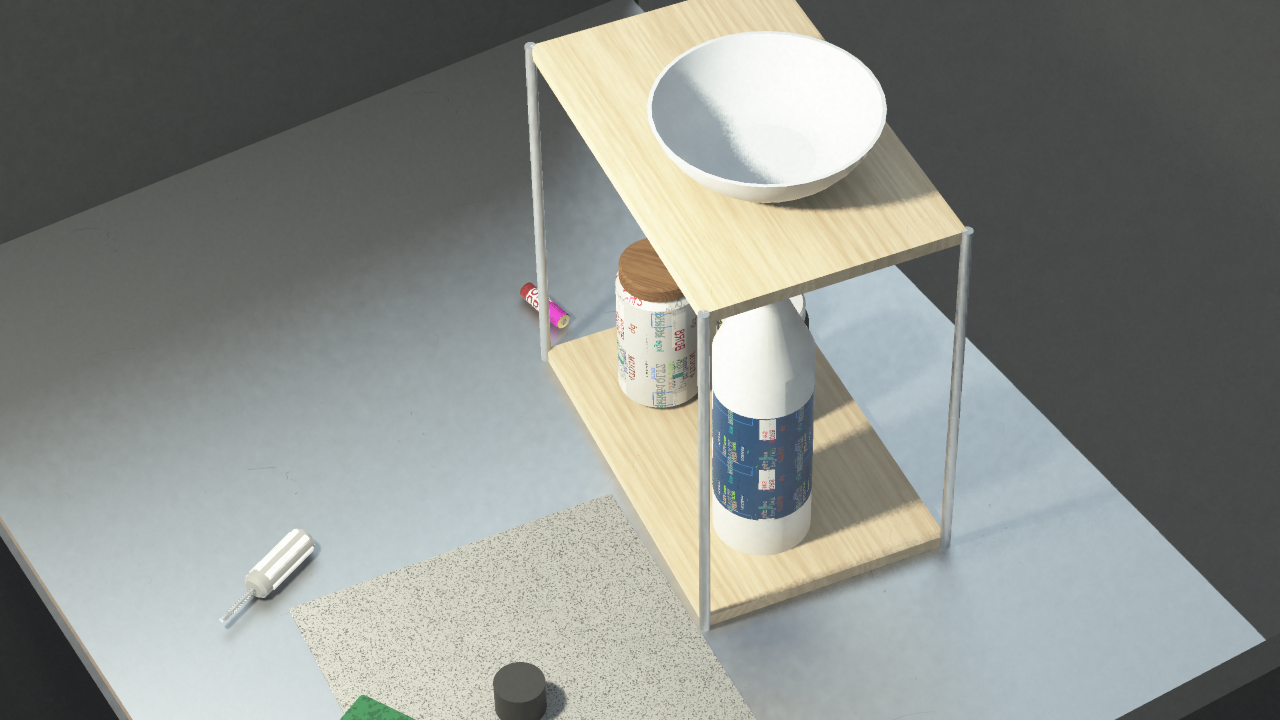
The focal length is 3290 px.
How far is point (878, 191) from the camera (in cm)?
233.0
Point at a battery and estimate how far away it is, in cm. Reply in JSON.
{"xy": [554, 308], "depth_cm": 270.4}
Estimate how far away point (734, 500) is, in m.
2.479
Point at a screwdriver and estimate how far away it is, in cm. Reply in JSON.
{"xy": [275, 567], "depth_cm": 249.8}
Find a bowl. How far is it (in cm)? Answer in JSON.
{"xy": [766, 114], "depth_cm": 238.3}
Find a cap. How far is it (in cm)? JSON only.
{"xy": [520, 692], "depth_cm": 239.8}
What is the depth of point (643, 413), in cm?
262.2
